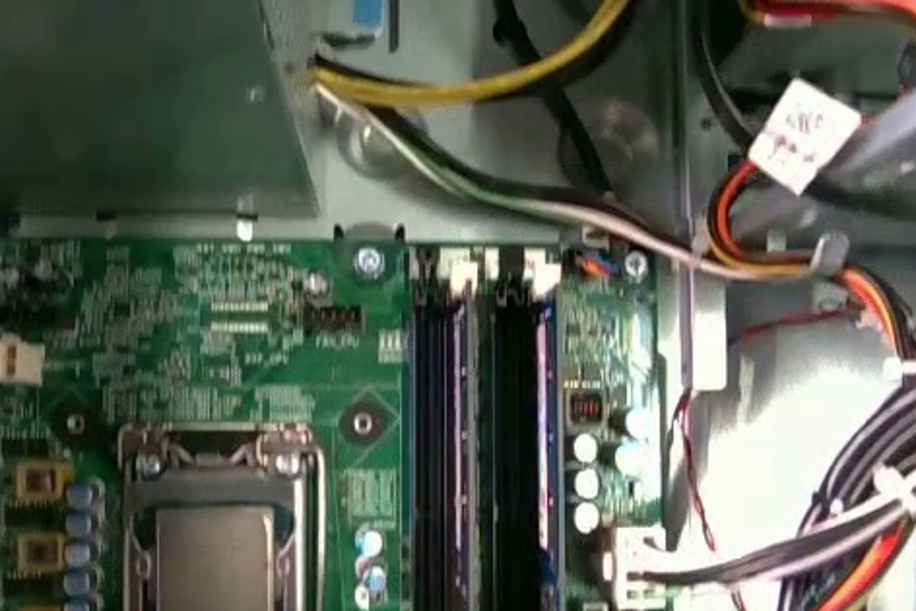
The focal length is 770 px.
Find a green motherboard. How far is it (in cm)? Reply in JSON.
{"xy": [45, 367], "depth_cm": 20.1}
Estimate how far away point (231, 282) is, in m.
0.205
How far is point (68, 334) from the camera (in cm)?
20.2
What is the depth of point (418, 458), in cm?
20.4
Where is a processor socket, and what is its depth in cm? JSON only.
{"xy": [220, 567], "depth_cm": 19.5}
